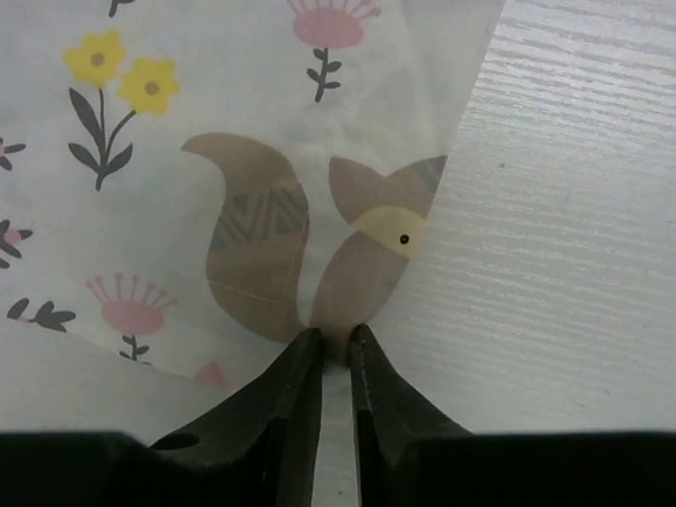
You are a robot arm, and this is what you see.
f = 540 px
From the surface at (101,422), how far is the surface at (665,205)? 16.6 centimeters.
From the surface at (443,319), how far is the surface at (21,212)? 11.9 centimeters.
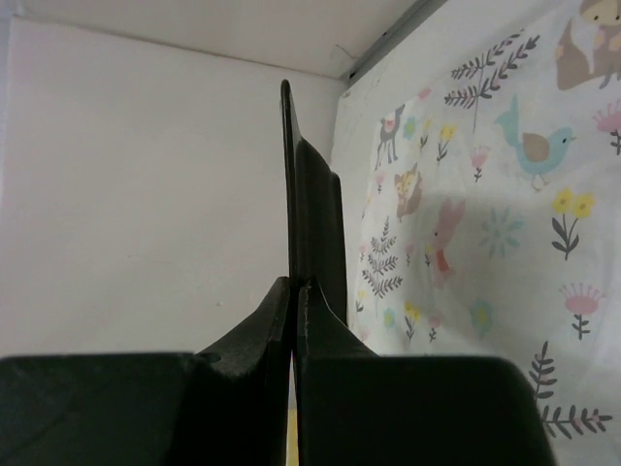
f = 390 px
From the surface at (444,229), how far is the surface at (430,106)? 13.7 centimeters.
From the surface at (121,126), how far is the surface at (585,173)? 69.7 centimeters.
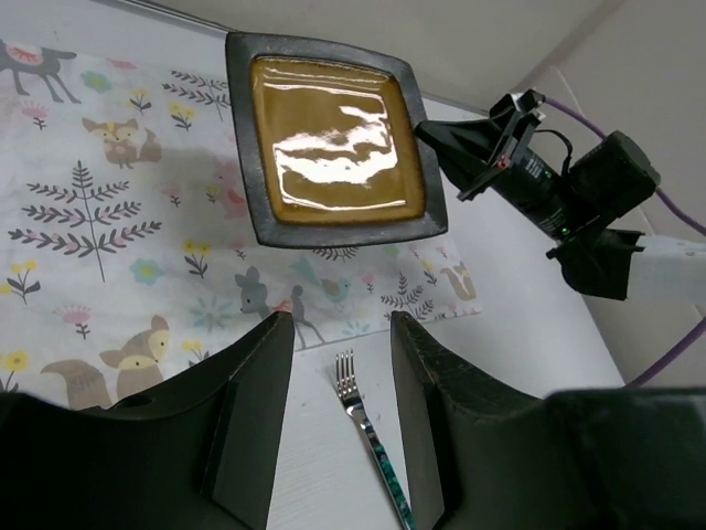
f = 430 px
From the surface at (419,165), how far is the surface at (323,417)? 26.2 centimeters.
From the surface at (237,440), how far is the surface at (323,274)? 40.7 centimeters.
